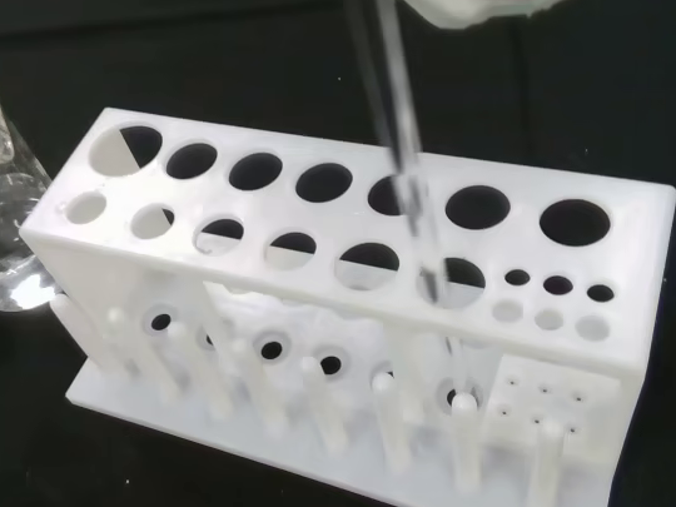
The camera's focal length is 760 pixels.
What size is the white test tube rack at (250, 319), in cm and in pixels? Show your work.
Real size: about 22.6 cm
Edges: (27, 221), (642, 380)
Apparent size = sqrt((642 - 27)^2 + (380 - 221)^2) = 635 px
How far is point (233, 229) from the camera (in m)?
0.30
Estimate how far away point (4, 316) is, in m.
0.39
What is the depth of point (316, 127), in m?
0.43
